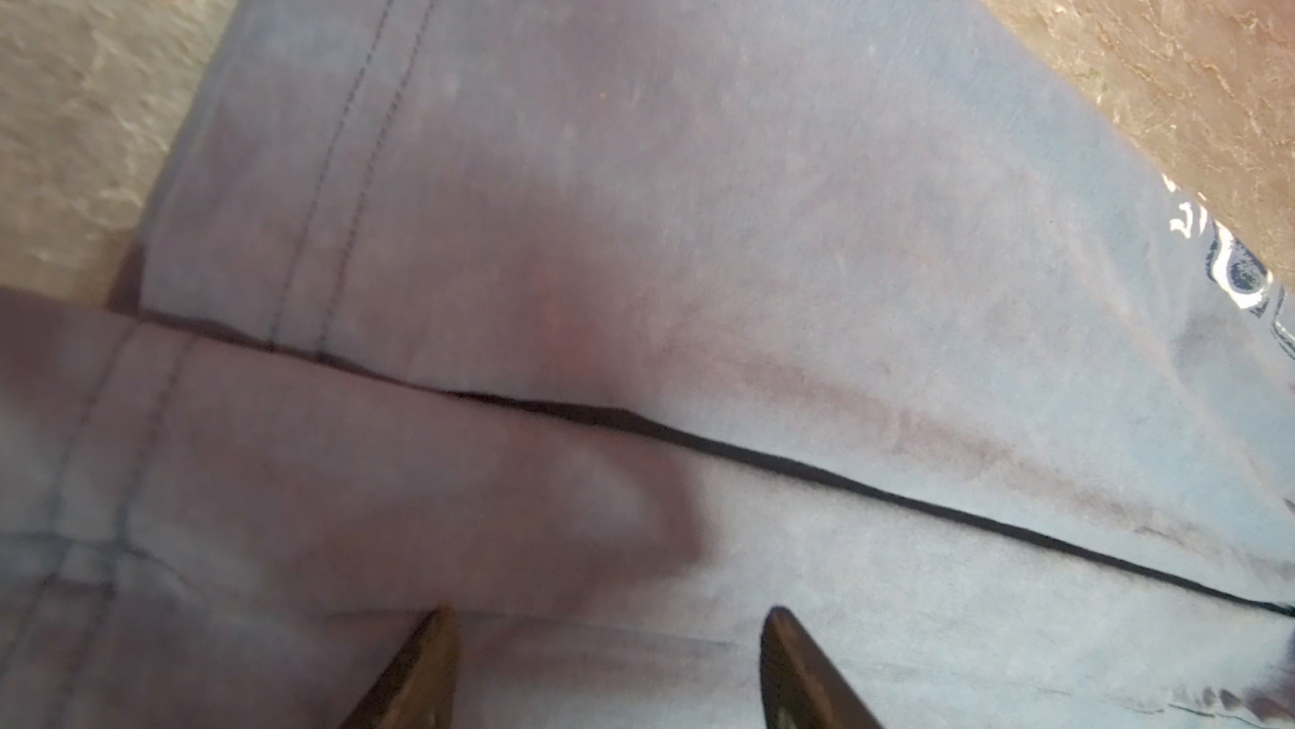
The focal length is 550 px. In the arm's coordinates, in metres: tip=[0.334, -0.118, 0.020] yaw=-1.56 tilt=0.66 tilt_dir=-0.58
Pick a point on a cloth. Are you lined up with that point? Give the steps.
Cloth: at (664, 297)
Spot straight below the gripper: (572, 612)
Gap right in the image ≈ 0.021 m
Gap up in the image ≈ 0.059 m
Image right, in the arm's axes = (cos(yaw), sin(yaw)) = (cos(-1.56), sin(-1.56)) = (0.011, -1.000)
Image up, in the arm's axes = (-sin(yaw), cos(yaw)) = (1.000, 0.011)
Move = gap right × image right + gap up × image up = 0.021 × (0.011, -1.000) + 0.059 × (1.000, 0.011) = (0.059, -0.020) m
Goal = tip + move = (0.334, -0.118) + (0.059, -0.020) = (0.393, -0.138) m
Length of the move = √(0.059² + (-0.020)²) = 0.062 m
Lined up (within 0.02 m)? 0.062 ≥ 0.02, so no
